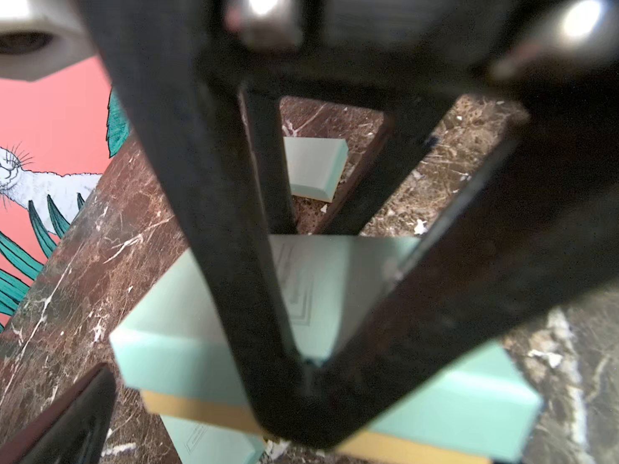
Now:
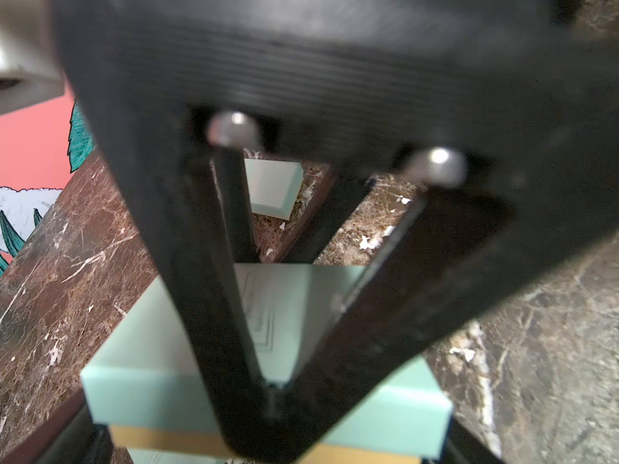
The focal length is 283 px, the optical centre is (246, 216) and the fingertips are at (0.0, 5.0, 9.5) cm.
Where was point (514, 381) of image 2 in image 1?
[617, 394]
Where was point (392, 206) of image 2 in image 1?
[454, 186]
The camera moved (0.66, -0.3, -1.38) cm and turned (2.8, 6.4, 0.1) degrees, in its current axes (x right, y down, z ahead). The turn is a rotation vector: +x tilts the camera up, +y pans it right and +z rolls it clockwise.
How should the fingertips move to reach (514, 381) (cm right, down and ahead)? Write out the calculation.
Same point in image 1: (617, 394)
Lens distortion: small
Without the rotation = (617, 394) rotated by (-2.8, -6.4, -0.1) degrees = (551, 389)
Disparity in x = 551 - 514 = 37 px
Pixels from centre = 551 - 246 = 305 px
Depth = (focal length * move right - pixels from centre * move ahead) / disparity = (283 * 0.66 - 305 * (-1.38)) / 37 = (186.78 - (-420.9)) / 37 = 607.68 / 37 = 16.4 cm
Right of the camera ≈ 15.6 cm
Down from the camera ≈ 9.0 cm
From the fingertips = (right, down, depth) - fingertips = (15.6, 9.0, 16.4) - (0.0, 5.0, 9.5) = (15.6, 4.0, 6.9) cm
Between the fingers? no
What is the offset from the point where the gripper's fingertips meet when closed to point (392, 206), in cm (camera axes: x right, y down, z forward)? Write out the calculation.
Same point in image 1: (454, 186)
Lens distortion: small
Without the rotation = (454, 186) rotated by (-2.8, -6.4, -0.1) degrees = (408, 201)
Disparity in x = 408 - 392 = 16 px
Pixels from centre = 408 - 246 = 162 px
Depth = (focal length * move right - pixels from centre * move ahead) / disparity = (283 * 0.66 - 162 * (-1.38)) / 16 = (186.78 - (-223.56)) / 16 = 410.34 / 16 = 25.6 cm
Right of the camera = (x - centre x) * depth / focal length = (392 - 246) * 25.6 / 283 = 13.2 cm
Down from the camera = (y - centre y) * depth / focal length = (206 - 216) * 25.6 / 283 = -0.9 cm
From the fingertips = (right, down, depth) - fingertips = (13.2, -0.9, 25.6) - (0.0, 5.0, 9.5) = (13.2, -5.9, 16.1) cm
Between the fingers? no
